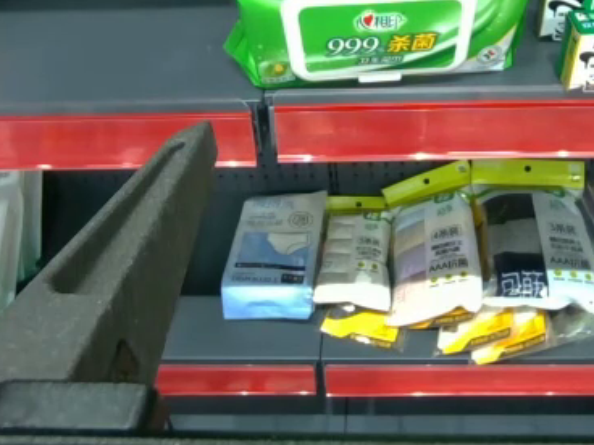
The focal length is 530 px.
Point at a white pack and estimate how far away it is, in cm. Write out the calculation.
Pixel: (354, 255)
Edges: (322, 253), (388, 253)
Span in the image = 388 - 322 = 66 px
Physical span ≈ 9.0 cm
Distance = focal length * physical span / span in the image = 530 * 9.0 / 66 = 72.3 cm
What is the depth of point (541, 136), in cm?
34.9
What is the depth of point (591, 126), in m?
0.35
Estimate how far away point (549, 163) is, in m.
0.74
